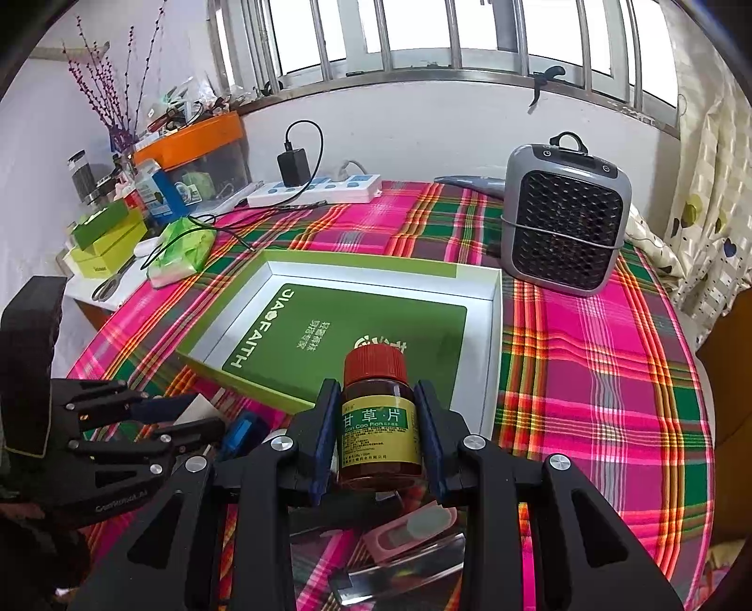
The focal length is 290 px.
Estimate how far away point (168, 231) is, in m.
0.376
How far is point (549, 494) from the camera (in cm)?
5.5
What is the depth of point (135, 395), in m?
0.146
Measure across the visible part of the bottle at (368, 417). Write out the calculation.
Real size ≈ 2.7 cm
Endpoints: (340, 417), (417, 417)
Size in the image = 417 − 340 = 77 px
